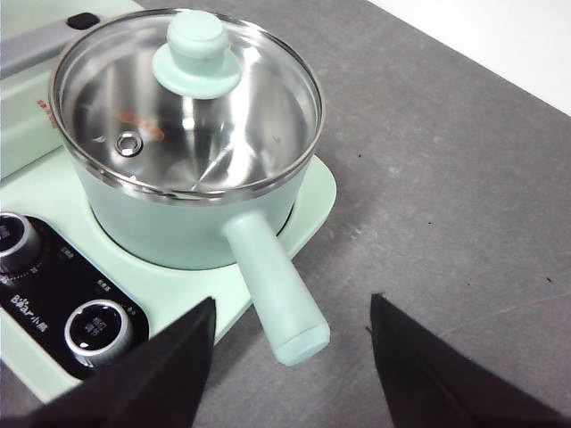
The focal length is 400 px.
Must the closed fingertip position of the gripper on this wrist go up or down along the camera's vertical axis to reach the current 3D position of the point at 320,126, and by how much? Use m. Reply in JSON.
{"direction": "up", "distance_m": 0.082}

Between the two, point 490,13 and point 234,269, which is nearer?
point 234,269

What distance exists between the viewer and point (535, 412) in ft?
0.217

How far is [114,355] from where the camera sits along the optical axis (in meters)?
0.228

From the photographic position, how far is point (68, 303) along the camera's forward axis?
24.6 centimetres

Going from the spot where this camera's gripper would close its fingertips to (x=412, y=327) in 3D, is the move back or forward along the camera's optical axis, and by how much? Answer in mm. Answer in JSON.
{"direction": "back", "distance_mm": 25}

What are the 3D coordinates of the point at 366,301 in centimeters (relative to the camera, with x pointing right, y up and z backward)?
(6.4, -7.8, -34.9)

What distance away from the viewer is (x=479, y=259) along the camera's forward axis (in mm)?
399

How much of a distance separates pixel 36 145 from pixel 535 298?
0.445 metres

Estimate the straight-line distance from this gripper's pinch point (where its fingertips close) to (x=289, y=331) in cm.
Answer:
8.1

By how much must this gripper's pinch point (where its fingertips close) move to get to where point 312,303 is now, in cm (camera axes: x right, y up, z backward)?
(0.9, -1.7, -8.5)

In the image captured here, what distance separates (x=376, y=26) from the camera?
1.982ft

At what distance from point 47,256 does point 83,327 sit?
0.065m

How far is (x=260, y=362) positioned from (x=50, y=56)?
260 mm

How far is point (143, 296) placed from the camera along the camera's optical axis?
258 millimetres

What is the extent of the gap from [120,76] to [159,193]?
100mm

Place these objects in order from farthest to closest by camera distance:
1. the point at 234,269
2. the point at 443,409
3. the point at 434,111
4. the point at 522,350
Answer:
1. the point at 434,111
2. the point at 522,350
3. the point at 234,269
4. the point at 443,409

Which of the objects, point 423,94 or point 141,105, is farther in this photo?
point 423,94

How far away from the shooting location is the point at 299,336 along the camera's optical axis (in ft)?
0.646

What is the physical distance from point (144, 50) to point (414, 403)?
0.270 metres

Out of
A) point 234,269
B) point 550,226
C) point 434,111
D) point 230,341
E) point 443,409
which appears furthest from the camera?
point 434,111

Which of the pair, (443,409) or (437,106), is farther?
(437,106)

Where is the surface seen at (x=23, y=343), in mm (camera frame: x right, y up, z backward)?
(-153, -75, -230)

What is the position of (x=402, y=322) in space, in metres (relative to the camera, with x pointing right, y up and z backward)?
(0.028, -0.028, -0.101)

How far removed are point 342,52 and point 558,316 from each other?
0.404 m

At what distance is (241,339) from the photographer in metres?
0.311

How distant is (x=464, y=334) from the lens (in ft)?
1.149
